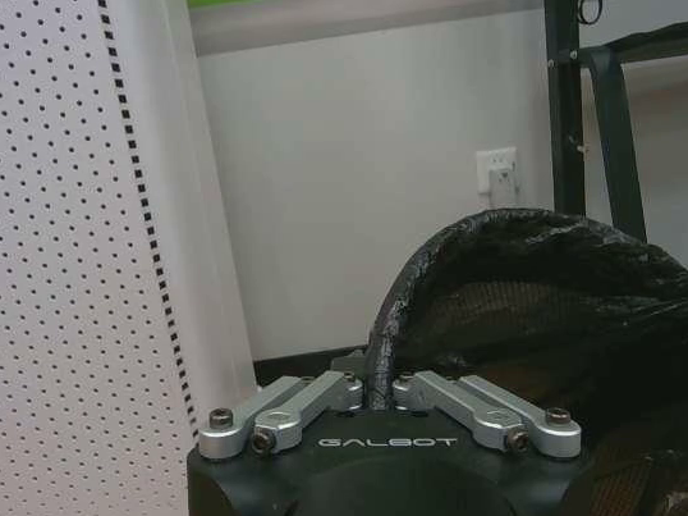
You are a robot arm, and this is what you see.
<question>How far away from the viewer does point x=611, y=72 sit, in millimetres? Just the number.</question>
<answer>618</answer>
<question>How far is it from point x=596, y=379 over to point x=467, y=28, in millimetres? Just the number.</question>
<answer>726</answer>
<question>distance camera point x=596, y=379
Answer in millimetres. Just the number.</question>
<answer>216</answer>
<question>What distance separates point x=611, y=72 from point x=31, y=255, in millimetres? Just the number.</question>
<answer>707</answer>
<question>What's the depth to point x=467, y=28, in millimetres? Just the number.</question>
<answer>782</answer>
<question>is point x=138, y=251 nearer to camera compared to point x=215, y=356</question>
<answer>yes</answer>
